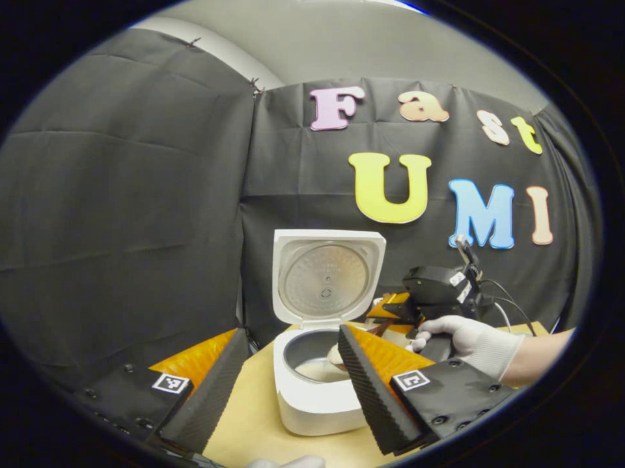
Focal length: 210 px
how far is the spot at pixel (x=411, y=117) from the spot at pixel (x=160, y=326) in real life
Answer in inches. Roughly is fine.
~58in.
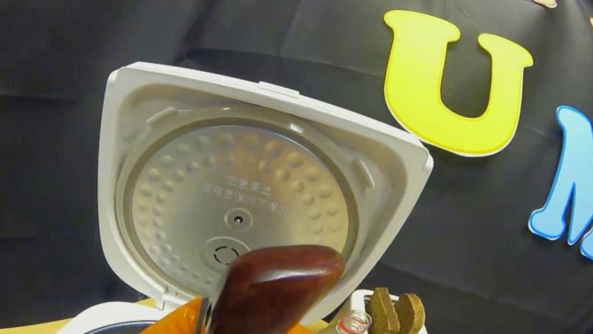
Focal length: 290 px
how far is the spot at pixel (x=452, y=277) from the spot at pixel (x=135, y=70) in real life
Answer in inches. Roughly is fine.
~25in.
